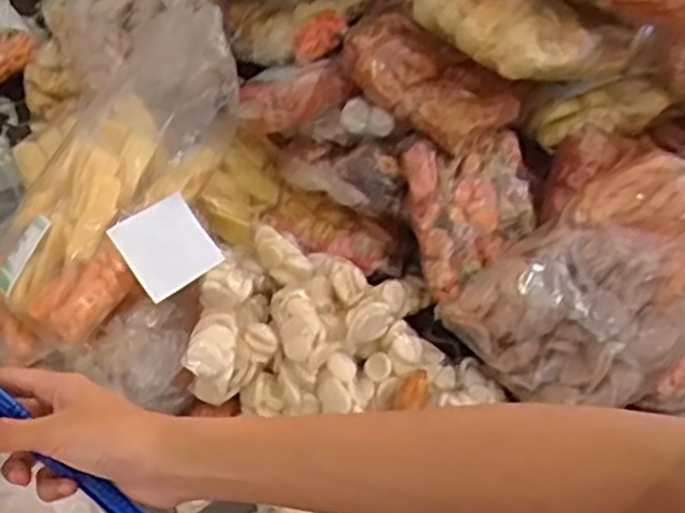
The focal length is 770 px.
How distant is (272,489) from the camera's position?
35.3 cm

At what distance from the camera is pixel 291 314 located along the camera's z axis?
78.3 cm

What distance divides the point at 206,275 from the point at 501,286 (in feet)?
0.974

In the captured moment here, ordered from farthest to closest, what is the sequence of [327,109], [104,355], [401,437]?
[327,109] > [104,355] > [401,437]

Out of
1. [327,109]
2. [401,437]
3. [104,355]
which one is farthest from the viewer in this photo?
[327,109]

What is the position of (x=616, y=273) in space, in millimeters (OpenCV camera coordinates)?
(262, 21, 819)

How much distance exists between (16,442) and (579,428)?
0.846 ft

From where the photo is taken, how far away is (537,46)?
82.2cm

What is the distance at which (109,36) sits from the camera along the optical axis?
2.967 ft

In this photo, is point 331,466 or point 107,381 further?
point 107,381

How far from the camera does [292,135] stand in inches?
38.17

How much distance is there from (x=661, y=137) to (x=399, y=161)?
0.312 metres

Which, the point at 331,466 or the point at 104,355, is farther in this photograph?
the point at 104,355

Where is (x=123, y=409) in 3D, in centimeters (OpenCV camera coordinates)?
(-10.9, 7.7, 36.5)

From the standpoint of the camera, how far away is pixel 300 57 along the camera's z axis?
91.6cm

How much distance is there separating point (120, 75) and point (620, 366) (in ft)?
2.066

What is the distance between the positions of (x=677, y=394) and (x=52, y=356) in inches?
25.17

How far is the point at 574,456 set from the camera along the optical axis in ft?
1.031

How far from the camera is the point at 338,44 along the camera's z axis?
912 millimetres

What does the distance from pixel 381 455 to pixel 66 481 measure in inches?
6.87

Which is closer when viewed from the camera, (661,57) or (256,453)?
(256,453)

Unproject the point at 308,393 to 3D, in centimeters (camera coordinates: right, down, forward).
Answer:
(-3.7, 14.1, 78.3)

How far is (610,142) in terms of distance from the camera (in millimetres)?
914
